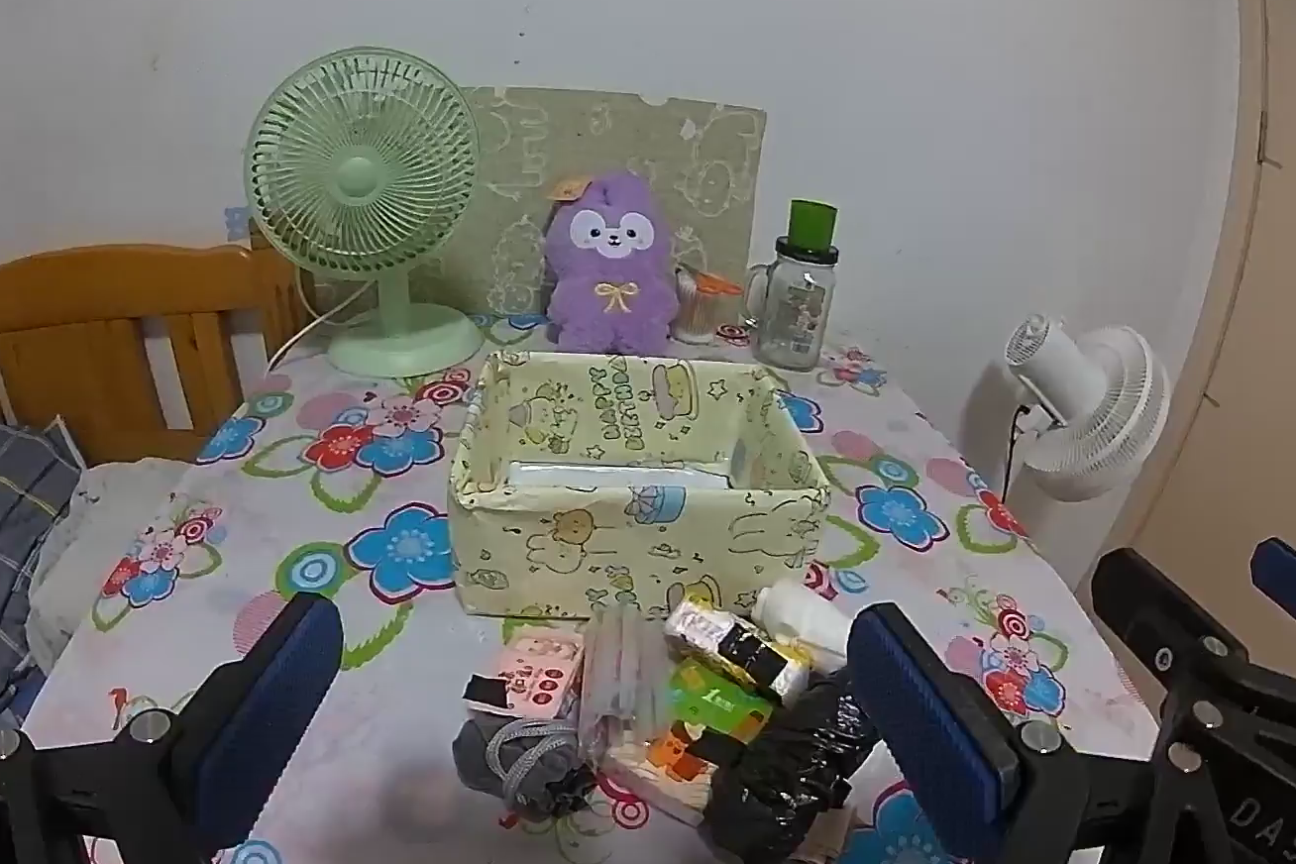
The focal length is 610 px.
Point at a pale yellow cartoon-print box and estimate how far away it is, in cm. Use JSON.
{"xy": [533, 552], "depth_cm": 30.8}
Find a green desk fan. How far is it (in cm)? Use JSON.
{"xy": [363, 145], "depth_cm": 44.9}
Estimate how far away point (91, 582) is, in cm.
41.2
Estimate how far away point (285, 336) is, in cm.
72.0
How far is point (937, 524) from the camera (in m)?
0.434
